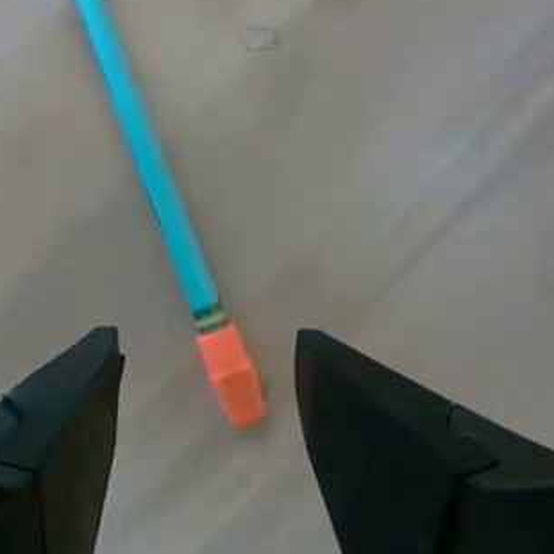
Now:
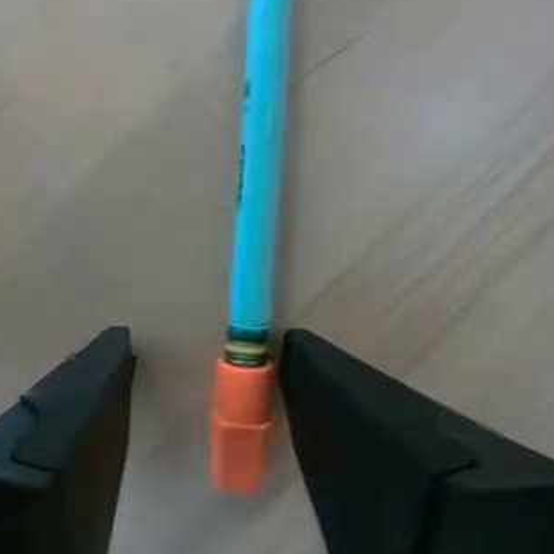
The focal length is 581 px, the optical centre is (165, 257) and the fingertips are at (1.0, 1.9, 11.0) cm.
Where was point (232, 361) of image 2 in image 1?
[212, 331]
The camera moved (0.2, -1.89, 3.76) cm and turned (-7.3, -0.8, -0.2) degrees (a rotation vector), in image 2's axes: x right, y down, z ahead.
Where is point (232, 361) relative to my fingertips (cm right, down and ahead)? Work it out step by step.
Same point in image 1: (212, 331)
Lens distortion: small
Corrected for the turn = (212, 331) rotated by (7.3, 0.8, 0.2) degrees = (220, 257)
Disparity in y = 257 − 361 = -104 px
Pixels from centre = 257 − 257 = 0 px
Depth = (focal length × move down − pixels from centre × move ahead) ÷ disparity = (581 × (-1.89) − 0 × 3.76) ÷ (-104) = (-1098.09 − 0) ÷ (-104) = -1098.09 ÷ (-104) = 10.6 cm
Right of the camera = (x − centre x) × depth ÷ focal length = (232 − 165) × 10.6 ÷ 581 = 1.2 cm
Down from the camera = (y − centre y) × depth ÷ focal length = (361 − 257) × 10.6 ÷ 581 = 1.9 cm
From the fingertips = (right, down, depth) − fingertips = (1.2, 1.9, 10.6) − (1.0, 1.9, 11.0) = (0.2, 0.0, -0.4) cm
Would the fingertips close on that exact spot? yes
